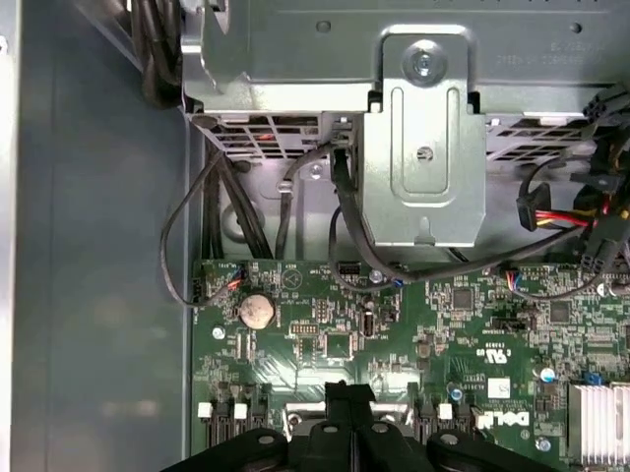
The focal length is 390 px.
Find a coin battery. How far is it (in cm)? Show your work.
Pixel: (259, 311)
Edges: (246, 326), (265, 297)
Span in pixels = √((265 − 246)² + (326 − 297)²) = 35 px
Real span ≈ 2.0 cm
Depth = focal length × real span ÷ span in pixels = 390 × 2.0 ÷ 35 = 22.3 cm
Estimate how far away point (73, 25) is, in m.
0.125
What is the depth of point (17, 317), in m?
0.090
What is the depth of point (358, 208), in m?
0.162
